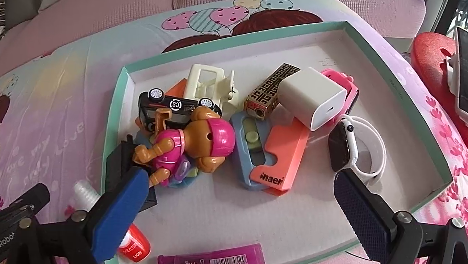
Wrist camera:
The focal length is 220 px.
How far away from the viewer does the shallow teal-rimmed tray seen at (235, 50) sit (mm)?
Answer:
about 260 mm
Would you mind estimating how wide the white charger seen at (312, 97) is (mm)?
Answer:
about 52 mm
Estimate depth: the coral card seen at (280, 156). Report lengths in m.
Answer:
about 0.166 m
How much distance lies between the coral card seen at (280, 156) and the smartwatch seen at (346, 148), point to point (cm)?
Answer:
about 5.1 cm
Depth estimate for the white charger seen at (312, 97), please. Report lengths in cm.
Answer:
about 16.0 cm
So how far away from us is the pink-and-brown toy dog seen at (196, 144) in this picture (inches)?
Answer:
about 6.1 in
